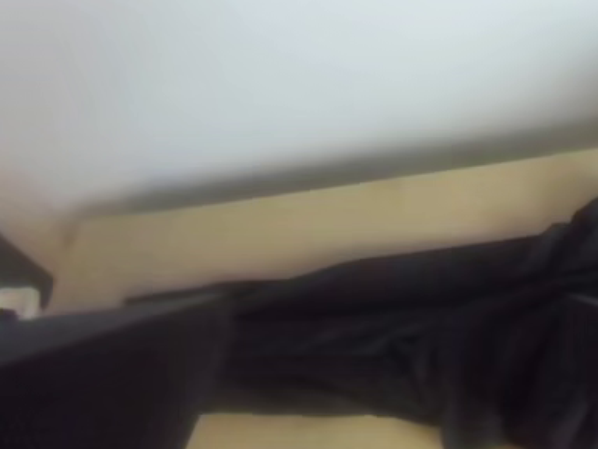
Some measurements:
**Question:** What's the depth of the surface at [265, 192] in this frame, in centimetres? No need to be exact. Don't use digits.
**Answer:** ninety-two centimetres

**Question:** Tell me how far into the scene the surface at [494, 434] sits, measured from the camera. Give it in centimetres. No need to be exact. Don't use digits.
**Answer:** thirty-seven centimetres

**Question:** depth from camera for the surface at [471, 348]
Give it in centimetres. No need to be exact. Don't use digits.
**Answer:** forty-one centimetres

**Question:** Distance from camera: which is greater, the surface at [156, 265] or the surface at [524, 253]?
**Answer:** the surface at [156, 265]

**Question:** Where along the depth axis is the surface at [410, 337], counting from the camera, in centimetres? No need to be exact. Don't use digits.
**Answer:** forty-five centimetres

